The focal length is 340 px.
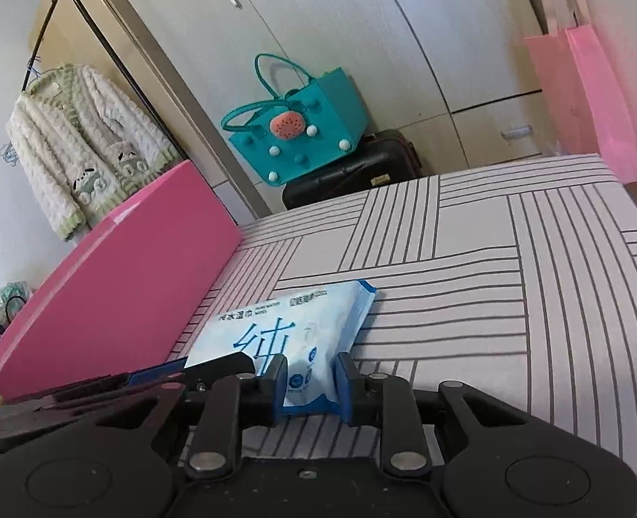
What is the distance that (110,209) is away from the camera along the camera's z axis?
3.319 feet

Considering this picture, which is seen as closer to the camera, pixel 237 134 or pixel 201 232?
pixel 201 232

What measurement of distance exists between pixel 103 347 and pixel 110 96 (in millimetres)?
1227

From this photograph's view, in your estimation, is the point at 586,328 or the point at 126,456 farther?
the point at 586,328

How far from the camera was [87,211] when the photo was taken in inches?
38.44

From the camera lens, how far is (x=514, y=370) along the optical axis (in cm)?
12.1

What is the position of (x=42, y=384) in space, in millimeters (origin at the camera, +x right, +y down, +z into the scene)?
(-186, 80, 160)

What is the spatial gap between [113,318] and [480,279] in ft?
0.832

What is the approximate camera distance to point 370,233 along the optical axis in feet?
0.850

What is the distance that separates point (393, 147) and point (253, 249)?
57.3cm

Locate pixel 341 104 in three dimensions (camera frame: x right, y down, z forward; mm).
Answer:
(58, -381, 775)

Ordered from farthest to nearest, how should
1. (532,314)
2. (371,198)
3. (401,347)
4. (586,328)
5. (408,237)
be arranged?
(371,198)
(408,237)
(401,347)
(532,314)
(586,328)

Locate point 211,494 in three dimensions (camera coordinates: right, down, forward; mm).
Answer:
(-17, 38, 43)

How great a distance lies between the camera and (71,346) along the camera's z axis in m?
0.188

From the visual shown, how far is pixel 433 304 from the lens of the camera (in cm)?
17.4

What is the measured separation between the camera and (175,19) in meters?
0.817

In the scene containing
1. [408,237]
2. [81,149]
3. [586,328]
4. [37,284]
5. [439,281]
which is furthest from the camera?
[37,284]

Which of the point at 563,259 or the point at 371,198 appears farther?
the point at 371,198

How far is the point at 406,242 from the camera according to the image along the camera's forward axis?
0.755 ft

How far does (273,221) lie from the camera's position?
0.376 m

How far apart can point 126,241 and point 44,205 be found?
1.013m

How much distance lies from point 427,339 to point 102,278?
230 mm

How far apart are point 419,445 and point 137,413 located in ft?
0.229
